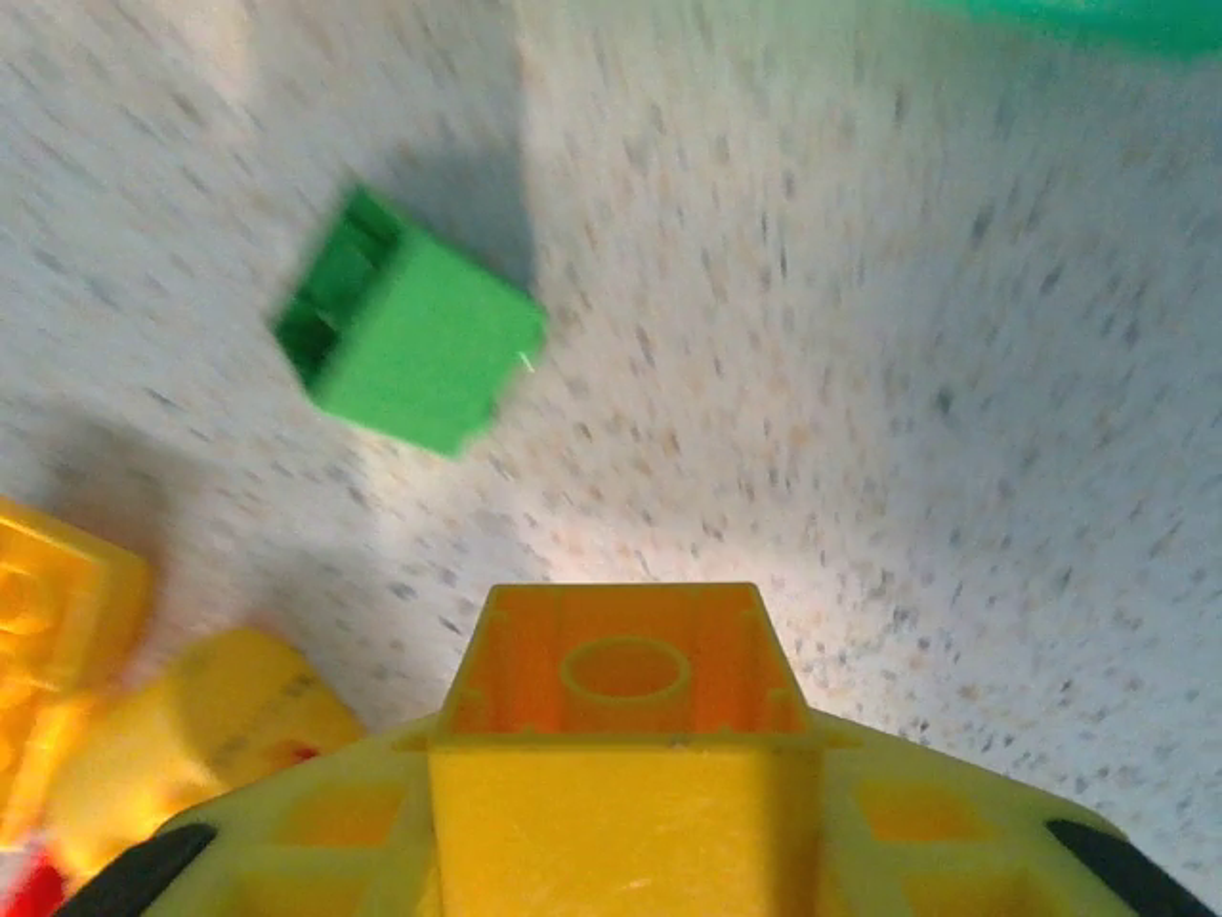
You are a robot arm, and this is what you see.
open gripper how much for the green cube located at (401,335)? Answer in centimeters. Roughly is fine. Best guess: 4 cm.
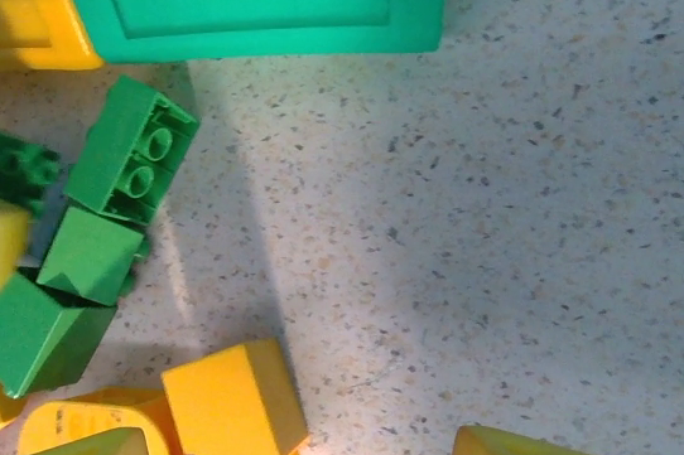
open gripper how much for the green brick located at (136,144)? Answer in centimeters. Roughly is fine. Best guess: 4 cm.
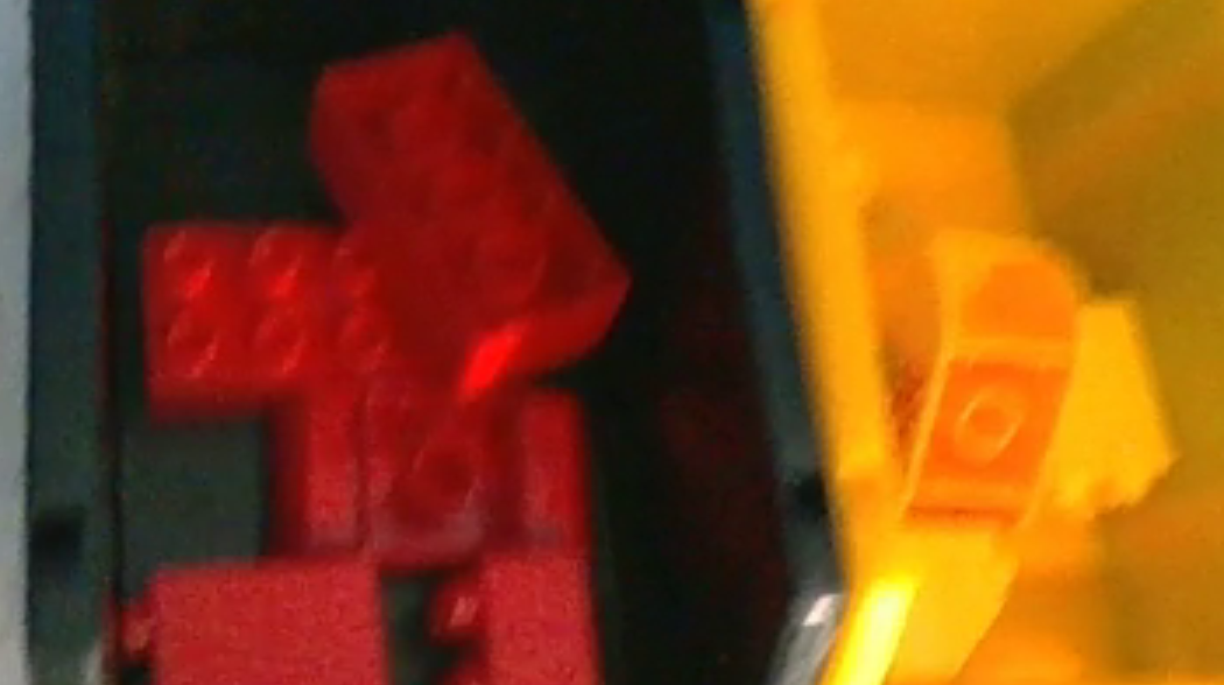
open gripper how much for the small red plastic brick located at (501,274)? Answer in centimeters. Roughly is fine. Best guess: 4 cm.
